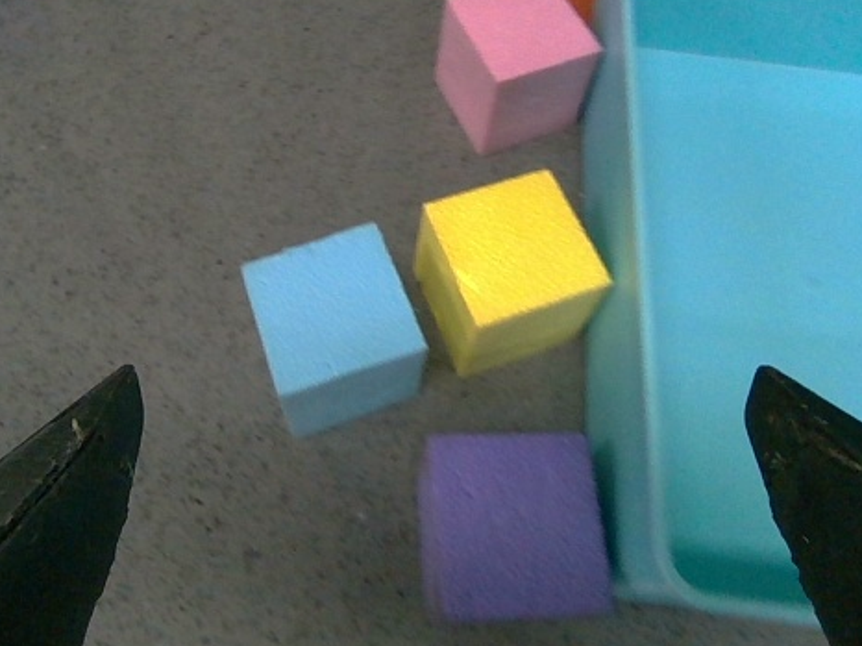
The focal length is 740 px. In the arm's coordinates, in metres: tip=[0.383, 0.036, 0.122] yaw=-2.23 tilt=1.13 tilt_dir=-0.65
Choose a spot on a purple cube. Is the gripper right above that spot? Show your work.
Purple cube: at (513, 524)
Spot straight below the gripper: (393, 609)
Error right in the picture ≈ 0.039 m
Error up in the picture ≈ 0.018 m
Picture right, in the arm's axes = (cos(yaw), sin(yaw)) = (cos(-2.23), sin(-2.23)) = (-0.612, -0.790)
Picture up, in the arm's axes = (-sin(yaw), cos(yaw)) = (0.790, -0.612)
Move = error right · picture right + error up · picture up = 0.039 · (-0.612, -0.790) + 0.018 · (0.790, -0.612) = (-0.010, -0.042) m
New position = tip + move = (0.383, 0.036) + (-0.010, -0.042) = (0.373, -0.006) m
Length of the move = √((-0.010)² + (-0.042)²) = 0.043 m
Lined up (within 0.02 m)? 0.043 ≥ 0.02, so no
